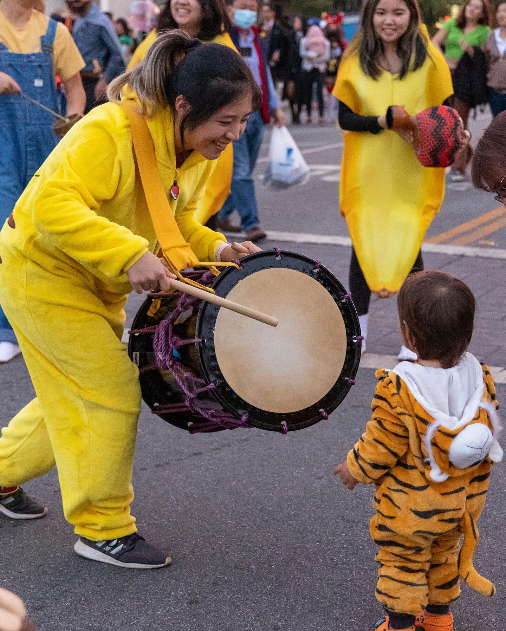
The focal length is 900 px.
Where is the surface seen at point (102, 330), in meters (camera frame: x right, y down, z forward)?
(-0.44, 0.04, 2.60)

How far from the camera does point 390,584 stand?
7.21 ft

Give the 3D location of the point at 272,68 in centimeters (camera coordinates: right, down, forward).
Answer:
(36, -450, 1634)

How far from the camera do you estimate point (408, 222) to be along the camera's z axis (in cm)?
453

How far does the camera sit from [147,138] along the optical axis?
2.46 meters

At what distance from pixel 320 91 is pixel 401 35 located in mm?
13063

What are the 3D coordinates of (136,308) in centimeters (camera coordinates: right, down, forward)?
(-72, -4, 550)

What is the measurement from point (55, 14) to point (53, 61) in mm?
8210

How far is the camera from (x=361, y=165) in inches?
181

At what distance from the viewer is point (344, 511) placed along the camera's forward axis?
3.07 meters

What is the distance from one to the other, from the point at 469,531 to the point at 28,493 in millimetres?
1724

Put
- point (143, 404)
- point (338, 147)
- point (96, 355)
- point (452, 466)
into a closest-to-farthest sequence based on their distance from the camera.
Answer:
1. point (452, 466)
2. point (96, 355)
3. point (143, 404)
4. point (338, 147)

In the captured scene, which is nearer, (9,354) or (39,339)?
(39,339)

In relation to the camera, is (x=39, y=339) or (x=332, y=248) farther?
(x=332, y=248)

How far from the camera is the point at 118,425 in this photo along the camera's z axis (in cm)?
262

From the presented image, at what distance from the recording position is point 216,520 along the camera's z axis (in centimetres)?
304

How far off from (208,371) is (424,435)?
60 centimetres

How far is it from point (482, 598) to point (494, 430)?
0.65 metres

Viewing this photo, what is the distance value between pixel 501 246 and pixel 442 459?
16.6 feet

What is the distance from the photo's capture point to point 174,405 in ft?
8.59

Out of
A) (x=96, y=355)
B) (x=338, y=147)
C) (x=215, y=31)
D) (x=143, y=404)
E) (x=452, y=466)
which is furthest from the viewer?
(x=338, y=147)

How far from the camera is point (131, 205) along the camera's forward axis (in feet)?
8.36

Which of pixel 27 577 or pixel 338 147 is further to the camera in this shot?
pixel 338 147
